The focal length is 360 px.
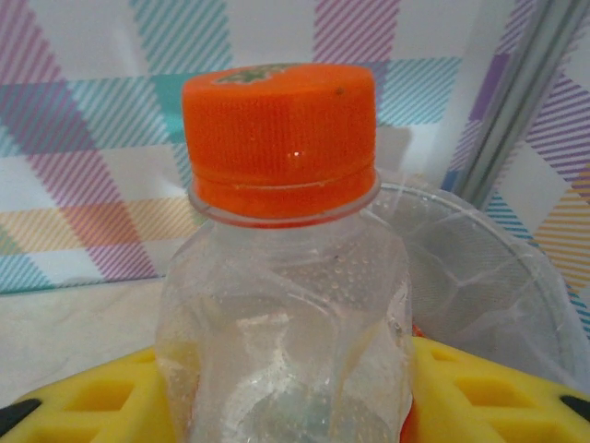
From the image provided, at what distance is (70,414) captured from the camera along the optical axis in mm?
60

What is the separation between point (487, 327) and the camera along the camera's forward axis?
0.324 meters

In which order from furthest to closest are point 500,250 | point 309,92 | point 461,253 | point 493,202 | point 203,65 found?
1. point 493,202
2. point 203,65
3. point 461,253
4. point 500,250
5. point 309,92

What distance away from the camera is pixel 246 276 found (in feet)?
0.255

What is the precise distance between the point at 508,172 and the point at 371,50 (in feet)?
0.861

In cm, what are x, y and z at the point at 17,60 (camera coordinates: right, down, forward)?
(-27.1, -16.1, 35.6)

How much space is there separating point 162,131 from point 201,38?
0.402 ft

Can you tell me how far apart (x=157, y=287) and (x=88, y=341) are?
0.125 m

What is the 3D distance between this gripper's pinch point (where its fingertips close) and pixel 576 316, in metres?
0.261

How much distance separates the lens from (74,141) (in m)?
0.429

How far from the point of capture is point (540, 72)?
0.405 m

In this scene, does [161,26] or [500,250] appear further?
[161,26]

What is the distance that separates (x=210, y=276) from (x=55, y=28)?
1.259ft

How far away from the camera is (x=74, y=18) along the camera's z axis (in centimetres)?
33.6

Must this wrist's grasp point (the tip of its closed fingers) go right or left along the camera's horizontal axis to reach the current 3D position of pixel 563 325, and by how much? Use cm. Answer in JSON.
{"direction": "right", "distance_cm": 19.1}

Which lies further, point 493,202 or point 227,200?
point 493,202

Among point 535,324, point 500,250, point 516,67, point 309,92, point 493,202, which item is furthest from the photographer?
point 493,202

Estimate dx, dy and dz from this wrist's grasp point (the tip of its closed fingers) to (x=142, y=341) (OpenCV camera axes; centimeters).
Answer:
(-22.3, 14.3, 44.6)

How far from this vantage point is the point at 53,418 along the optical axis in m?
0.058

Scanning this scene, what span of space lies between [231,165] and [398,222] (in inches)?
12.85

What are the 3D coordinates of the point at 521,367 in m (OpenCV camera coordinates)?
(0.172, 0.108, 0.268)

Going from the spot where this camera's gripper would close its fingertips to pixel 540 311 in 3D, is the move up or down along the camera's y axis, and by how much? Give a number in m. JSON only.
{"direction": "down", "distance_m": 0.032}

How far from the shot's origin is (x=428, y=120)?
1.556ft

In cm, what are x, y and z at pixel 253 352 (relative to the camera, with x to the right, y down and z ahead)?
(-0.7, 2.5, 7.0)

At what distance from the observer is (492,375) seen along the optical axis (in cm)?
7.0

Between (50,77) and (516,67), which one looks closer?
(50,77)

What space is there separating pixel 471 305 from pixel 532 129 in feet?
0.830
